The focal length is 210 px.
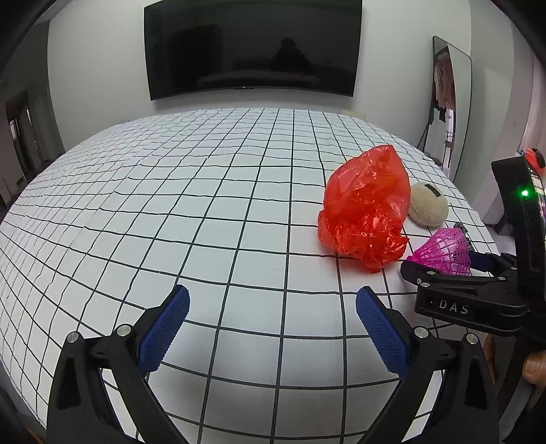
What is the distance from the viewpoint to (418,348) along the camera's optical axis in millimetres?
55

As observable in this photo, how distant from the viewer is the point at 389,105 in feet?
3.68

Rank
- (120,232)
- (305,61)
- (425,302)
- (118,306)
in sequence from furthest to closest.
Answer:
(305,61)
(120,232)
(118,306)
(425,302)

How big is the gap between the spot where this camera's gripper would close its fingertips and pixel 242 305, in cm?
4.1

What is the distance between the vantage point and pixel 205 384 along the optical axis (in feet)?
0.35

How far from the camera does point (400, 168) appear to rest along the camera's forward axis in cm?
16.6

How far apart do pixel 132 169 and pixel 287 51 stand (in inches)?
46.58

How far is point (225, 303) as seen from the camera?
153 millimetres

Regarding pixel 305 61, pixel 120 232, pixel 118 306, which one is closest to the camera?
pixel 118 306

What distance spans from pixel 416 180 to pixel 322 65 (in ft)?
3.71

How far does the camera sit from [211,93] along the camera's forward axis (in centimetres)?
117.6

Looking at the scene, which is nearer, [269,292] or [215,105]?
[269,292]

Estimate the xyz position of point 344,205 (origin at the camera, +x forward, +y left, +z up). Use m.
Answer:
(0.150, -0.054, 0.017)

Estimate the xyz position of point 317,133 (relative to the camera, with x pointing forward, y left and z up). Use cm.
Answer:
(42.9, -10.0, 21.4)

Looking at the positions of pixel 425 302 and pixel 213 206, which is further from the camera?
pixel 213 206

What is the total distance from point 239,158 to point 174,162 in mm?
115

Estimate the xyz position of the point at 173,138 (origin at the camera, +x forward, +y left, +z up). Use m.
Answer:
(0.407, 0.228, 0.206)

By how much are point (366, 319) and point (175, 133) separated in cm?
52.3

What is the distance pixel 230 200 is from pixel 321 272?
13.6cm

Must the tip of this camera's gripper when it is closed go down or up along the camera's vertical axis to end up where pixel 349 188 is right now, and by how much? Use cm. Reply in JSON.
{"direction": "up", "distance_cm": 6.5}

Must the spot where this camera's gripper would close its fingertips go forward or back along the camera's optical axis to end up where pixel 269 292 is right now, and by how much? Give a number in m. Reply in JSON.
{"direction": "forward", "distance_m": 0.031}

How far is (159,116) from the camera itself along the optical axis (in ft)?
1.94

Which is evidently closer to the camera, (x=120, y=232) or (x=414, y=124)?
(x=120, y=232)

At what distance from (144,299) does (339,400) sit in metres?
0.17

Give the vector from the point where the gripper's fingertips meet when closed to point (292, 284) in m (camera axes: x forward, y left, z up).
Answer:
(0.037, -0.016, -0.011)

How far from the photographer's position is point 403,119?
3.815 feet

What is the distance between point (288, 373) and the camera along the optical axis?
116mm
